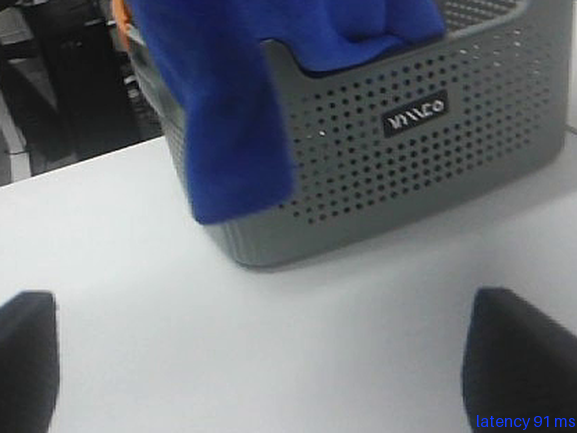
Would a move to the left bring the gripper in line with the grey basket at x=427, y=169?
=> no
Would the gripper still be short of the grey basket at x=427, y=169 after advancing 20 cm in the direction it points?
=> yes
